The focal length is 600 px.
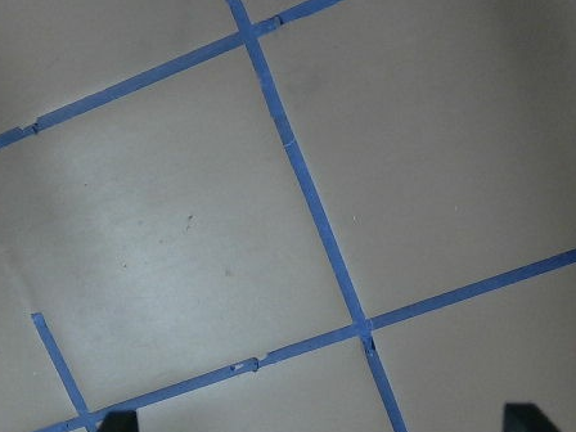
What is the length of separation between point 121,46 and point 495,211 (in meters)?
0.306

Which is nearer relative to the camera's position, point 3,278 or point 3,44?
point 3,44

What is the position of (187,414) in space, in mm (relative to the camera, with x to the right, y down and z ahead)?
(-85, 168, 505)

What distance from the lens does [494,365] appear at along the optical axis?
484 millimetres

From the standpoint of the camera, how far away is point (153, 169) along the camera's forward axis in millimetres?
459

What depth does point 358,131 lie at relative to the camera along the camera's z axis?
0.445 metres

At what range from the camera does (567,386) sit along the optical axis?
48.6 centimetres

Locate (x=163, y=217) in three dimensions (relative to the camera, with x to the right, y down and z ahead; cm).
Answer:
(-9.8, 0.1, 46.8)

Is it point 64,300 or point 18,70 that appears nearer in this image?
point 18,70

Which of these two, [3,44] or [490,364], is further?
[490,364]

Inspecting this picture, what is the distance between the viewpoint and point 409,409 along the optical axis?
0.497 metres

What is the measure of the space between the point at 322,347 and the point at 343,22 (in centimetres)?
25.3

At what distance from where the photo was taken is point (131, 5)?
1.412 ft

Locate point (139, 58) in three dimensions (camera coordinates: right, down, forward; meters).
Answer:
(-0.110, -0.117, 0.439)

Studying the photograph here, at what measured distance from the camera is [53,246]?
1.564ft

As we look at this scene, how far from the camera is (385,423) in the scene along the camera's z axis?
1.643 ft

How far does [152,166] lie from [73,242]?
9.1 centimetres

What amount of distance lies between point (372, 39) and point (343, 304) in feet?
0.669

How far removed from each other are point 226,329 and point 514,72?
0.294 meters

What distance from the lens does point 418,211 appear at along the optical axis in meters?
0.458

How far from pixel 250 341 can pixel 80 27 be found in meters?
0.276
